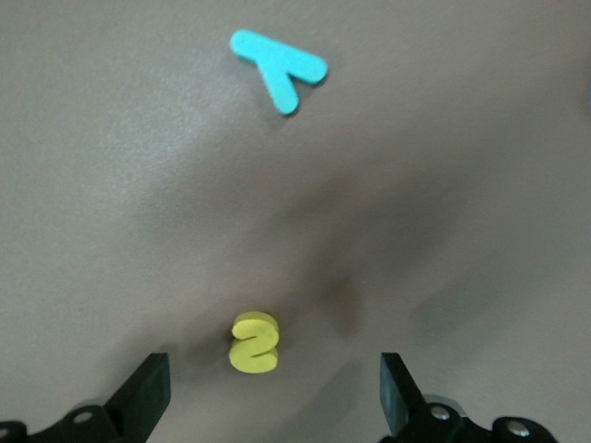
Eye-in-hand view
[request] I want to know how far the point at (x=59, y=302) is from the camera.
[reply] Seen from the camera, the point at (x=59, y=302) lies at a depth of 5.6in.
[request] Would you say the point at (x=480, y=248) lies more than 3.4in from where the camera is?
[reply] Yes
[request] Give the depth of the point at (x=431, y=186) relative to the camera.
[reply] The point at (x=431, y=186) has a depth from the camera of 5.7in.
[request] What's the depth of the point at (x=527, y=231) in this frame?
[reply] Relative to the camera, the point at (x=527, y=231) sits at a depth of 6.0in.
